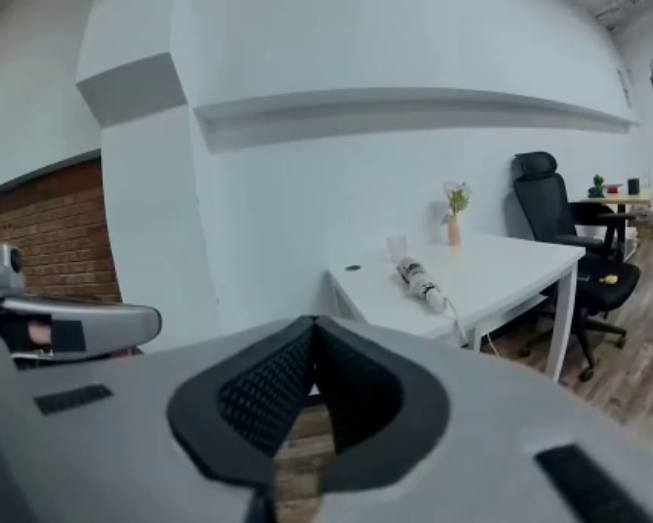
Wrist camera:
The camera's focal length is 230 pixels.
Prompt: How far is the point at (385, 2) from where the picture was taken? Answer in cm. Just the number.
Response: 68

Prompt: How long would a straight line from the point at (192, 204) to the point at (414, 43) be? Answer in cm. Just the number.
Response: 123

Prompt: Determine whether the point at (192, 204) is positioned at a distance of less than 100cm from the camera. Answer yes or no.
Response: Yes

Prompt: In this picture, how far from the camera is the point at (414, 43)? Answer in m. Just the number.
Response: 0.75

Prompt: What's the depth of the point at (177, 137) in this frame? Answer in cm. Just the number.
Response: 67

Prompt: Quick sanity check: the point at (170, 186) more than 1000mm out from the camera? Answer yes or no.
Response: No

